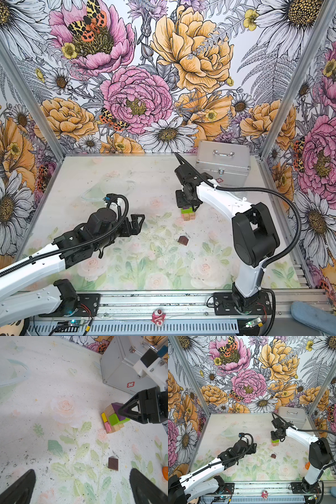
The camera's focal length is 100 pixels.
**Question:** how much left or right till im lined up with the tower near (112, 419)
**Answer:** Something like 95mm right.

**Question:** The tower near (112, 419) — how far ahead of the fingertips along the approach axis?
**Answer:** About 207mm.

